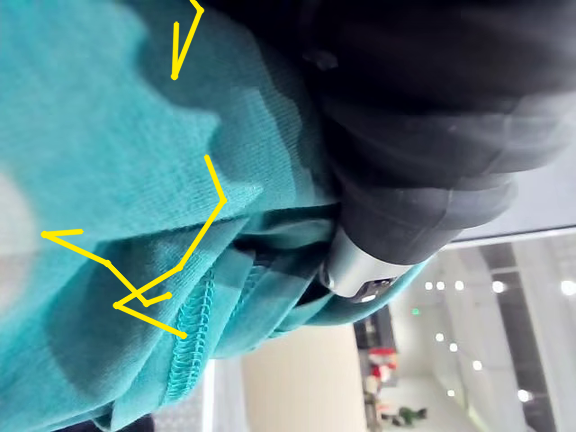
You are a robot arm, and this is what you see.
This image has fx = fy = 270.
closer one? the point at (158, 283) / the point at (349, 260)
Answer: The point at (158, 283) is closest.
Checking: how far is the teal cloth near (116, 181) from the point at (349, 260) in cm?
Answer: Best guess: 6.5 centimetres.
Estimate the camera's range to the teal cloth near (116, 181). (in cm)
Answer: 5.2 centimetres from the camera.
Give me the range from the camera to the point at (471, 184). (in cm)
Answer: Roughly 6.0 centimetres.
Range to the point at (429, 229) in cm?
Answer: Roughly 7.1 centimetres.
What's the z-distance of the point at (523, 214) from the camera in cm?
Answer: Its depth is about 46.1 centimetres.
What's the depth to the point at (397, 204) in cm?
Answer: About 6.3 centimetres.
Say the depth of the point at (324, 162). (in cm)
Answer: Roughly 7.0 centimetres.
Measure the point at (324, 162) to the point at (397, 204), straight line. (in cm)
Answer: That's roughly 2.1 centimetres.
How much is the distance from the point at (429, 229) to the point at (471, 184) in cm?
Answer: My estimate is 1.5 centimetres.
